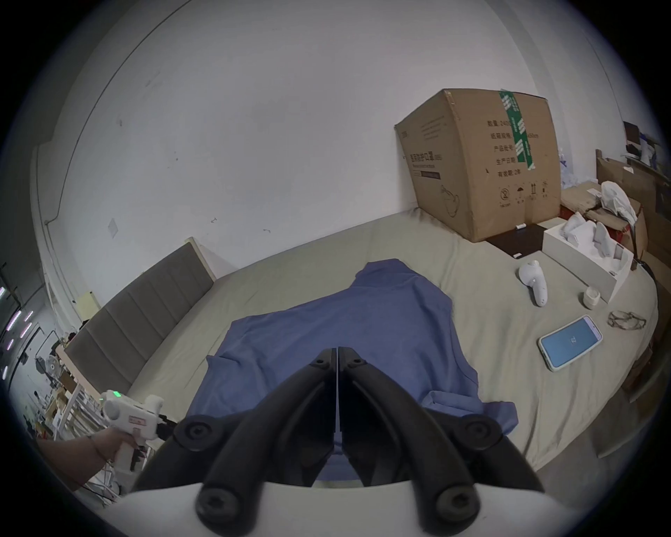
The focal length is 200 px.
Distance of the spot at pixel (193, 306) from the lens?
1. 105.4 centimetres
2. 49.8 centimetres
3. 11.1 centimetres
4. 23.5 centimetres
1
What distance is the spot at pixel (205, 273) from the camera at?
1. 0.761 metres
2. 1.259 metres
2
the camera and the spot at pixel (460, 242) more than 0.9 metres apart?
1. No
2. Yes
1
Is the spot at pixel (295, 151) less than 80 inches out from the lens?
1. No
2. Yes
2
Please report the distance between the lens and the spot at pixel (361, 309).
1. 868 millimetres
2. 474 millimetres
2
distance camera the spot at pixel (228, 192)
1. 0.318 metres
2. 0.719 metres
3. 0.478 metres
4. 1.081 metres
4
